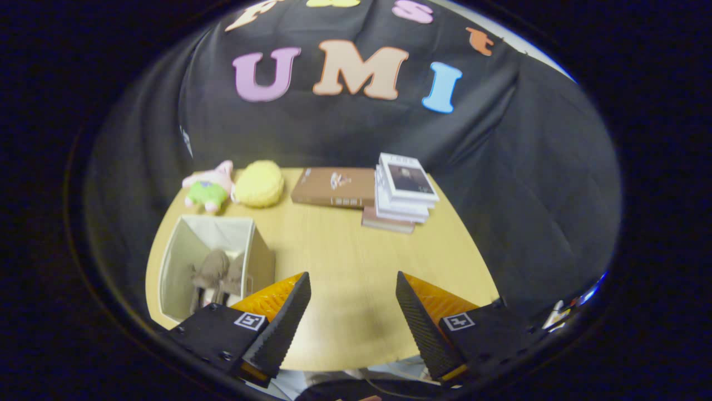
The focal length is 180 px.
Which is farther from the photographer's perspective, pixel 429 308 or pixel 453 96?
pixel 453 96

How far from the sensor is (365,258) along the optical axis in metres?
0.463

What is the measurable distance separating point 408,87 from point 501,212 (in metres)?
0.884

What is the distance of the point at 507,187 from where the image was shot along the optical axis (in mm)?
756

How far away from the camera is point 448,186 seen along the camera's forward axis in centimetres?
105.1

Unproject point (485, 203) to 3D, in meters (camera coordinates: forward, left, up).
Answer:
(0.916, -0.759, 0.032)

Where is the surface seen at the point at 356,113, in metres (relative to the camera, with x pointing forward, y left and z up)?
(0.696, 0.014, 0.466)

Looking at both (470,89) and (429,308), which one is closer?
(429,308)

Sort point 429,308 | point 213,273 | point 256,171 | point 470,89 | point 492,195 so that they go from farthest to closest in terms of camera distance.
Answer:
1. point 492,195
2. point 470,89
3. point 256,171
4. point 213,273
5. point 429,308

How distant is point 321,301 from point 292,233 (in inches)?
8.94

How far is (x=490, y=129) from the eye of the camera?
29.43 inches

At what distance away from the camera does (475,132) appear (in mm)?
758

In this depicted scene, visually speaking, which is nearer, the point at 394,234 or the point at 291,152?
the point at 394,234

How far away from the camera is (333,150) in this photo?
32.46 inches

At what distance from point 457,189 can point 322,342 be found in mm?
1164

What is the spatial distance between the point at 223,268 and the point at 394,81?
0.929 metres

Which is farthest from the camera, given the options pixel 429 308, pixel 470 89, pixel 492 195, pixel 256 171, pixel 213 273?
pixel 492 195

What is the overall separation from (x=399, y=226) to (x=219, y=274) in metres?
0.503

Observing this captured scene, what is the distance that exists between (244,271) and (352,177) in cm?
47.9

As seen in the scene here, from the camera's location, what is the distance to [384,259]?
0.470 metres

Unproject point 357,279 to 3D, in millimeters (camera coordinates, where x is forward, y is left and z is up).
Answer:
(413, 5, -200)

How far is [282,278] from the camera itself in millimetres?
377

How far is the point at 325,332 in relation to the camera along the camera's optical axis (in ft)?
0.969
